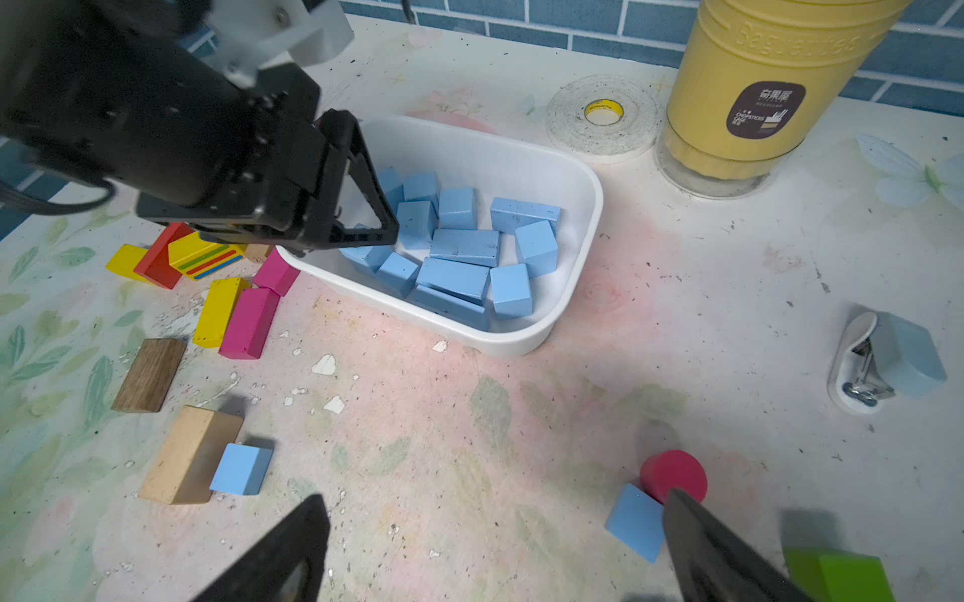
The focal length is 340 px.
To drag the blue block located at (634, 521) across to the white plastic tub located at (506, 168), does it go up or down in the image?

Up.

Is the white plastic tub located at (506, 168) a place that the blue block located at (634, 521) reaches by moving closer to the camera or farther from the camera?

Farther.

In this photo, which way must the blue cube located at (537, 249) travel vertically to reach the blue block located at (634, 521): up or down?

Down.

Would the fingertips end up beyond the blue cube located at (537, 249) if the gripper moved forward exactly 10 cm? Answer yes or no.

No.

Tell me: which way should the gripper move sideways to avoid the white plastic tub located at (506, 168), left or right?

Left.

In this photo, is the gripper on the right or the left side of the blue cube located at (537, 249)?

Left.

